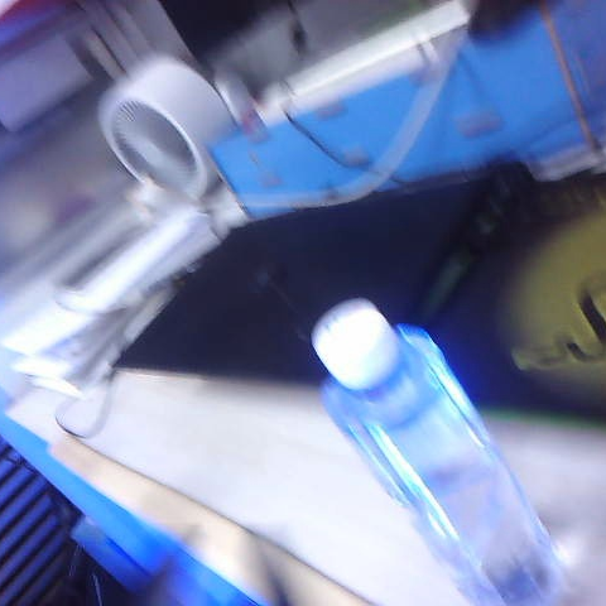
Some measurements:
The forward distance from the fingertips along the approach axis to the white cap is 129 mm.
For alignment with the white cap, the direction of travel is right.
